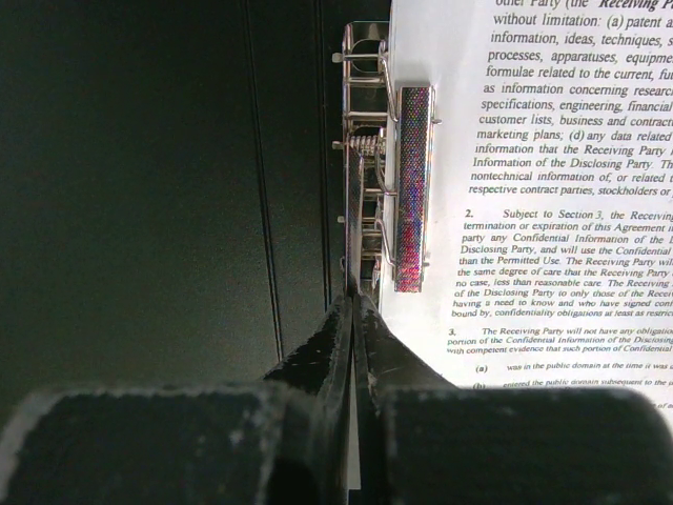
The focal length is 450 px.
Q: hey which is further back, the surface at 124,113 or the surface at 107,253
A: Of the surface at 124,113 and the surface at 107,253, the more distant from the viewpoint is the surface at 107,253.
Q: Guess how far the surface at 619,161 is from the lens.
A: The z-distance from the camera to the surface at 619,161 is 5.3 inches.
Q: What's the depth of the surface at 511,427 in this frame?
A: The scene depth at the surface at 511,427 is 1.3 inches.
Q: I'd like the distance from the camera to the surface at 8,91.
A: The scene depth at the surface at 8,91 is 5.3 inches.
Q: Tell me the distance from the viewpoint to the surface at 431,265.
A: The surface at 431,265 is at a depth of 6.1 inches.
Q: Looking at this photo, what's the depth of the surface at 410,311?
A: Measured from the camera, the surface at 410,311 is 6.5 inches away.
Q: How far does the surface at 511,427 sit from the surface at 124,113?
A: The surface at 511,427 lies at a distance from the surface at 124,113 of about 5.5 inches.
